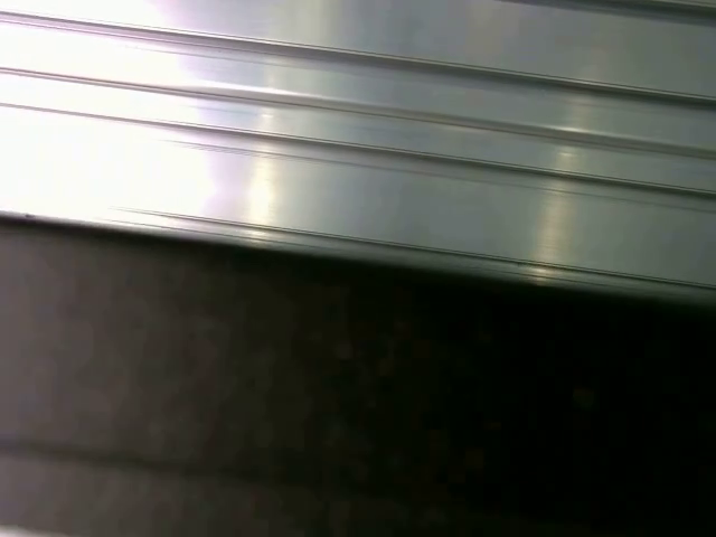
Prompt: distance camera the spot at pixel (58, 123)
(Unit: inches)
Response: 7.7in

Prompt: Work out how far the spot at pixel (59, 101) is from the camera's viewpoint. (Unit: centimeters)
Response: 19.5cm

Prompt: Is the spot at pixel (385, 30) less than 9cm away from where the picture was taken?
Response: no

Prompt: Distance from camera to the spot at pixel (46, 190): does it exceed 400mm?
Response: no

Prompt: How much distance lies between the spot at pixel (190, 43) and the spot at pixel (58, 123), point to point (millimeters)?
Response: 69mm

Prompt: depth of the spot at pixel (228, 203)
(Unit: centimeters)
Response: 19.8cm

